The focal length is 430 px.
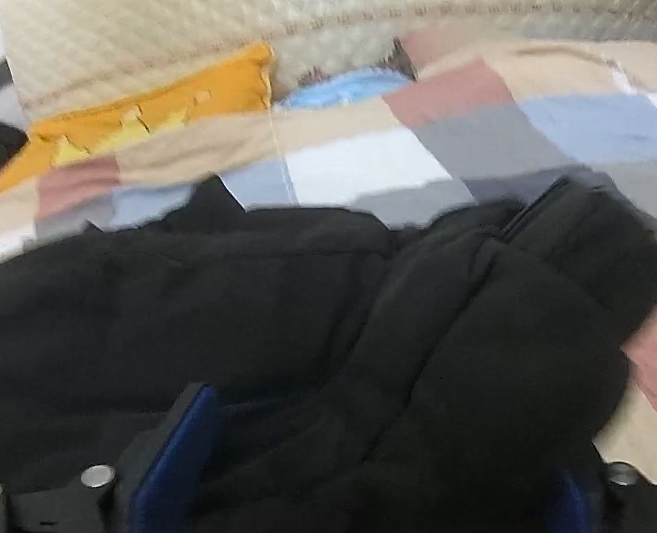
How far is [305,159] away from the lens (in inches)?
22.91

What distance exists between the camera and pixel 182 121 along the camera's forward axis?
2.117ft

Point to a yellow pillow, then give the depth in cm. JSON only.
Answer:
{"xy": [158, 112], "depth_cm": 70.3}

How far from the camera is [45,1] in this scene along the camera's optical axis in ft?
2.387

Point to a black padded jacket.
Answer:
(242, 341)

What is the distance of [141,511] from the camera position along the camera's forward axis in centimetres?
6.7

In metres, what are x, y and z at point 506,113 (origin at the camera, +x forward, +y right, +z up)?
(0.567, 0.260, 0.229)

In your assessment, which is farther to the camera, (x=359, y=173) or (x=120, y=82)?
(x=120, y=82)

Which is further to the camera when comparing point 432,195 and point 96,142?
point 96,142

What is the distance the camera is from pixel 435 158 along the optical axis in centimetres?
52.6

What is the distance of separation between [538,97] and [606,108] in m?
0.120

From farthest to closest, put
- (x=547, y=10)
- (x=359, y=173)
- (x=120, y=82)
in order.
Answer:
1. (x=120, y=82)
2. (x=547, y=10)
3. (x=359, y=173)

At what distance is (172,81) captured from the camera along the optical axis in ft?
2.872

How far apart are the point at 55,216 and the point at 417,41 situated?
0.751m

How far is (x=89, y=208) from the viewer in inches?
23.31

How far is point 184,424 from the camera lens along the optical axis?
0.098 m

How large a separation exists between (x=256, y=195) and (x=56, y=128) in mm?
626

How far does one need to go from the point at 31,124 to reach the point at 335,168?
3.020 ft

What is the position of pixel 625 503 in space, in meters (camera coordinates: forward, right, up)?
(0.058, 0.056, -0.046)
